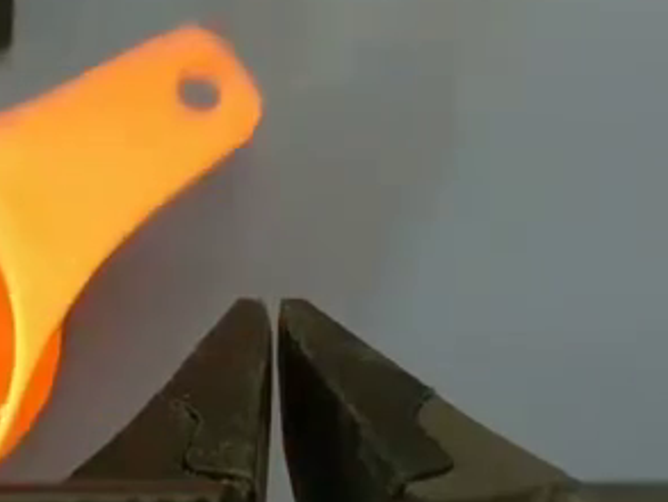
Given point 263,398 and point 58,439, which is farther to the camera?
point 58,439

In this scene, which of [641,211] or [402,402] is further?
[641,211]

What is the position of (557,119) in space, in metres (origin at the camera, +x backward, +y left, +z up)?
(-0.193, -0.054, 0.033)

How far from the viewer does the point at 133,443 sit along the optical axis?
63 millimetres

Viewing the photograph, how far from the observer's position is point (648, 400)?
0.192 metres

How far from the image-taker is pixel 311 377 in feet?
0.270

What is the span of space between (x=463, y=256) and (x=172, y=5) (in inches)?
3.82

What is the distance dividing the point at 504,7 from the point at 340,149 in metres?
0.055

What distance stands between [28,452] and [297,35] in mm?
125

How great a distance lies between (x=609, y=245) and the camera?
0.633 ft

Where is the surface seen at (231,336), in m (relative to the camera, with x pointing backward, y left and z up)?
(-0.091, 0.013, -0.010)

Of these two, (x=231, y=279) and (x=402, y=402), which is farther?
(x=231, y=279)

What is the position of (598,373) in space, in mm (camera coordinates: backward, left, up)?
(-191, -62, -29)

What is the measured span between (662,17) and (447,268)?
83 millimetres

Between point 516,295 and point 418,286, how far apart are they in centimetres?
2.4

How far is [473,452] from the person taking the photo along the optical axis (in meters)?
0.066

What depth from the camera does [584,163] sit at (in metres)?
0.193

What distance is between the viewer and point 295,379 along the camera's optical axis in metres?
0.087

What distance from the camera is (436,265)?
0.188m

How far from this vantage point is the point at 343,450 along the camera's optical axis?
7.3cm
